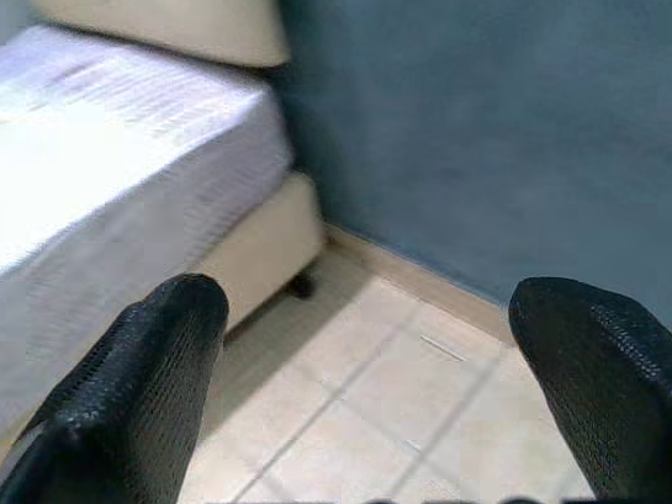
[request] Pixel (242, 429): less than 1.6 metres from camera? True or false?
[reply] True
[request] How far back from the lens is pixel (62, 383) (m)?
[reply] Somewhere near 0.063 metres.
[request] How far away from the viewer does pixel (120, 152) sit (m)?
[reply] 0.755 metres from the camera.
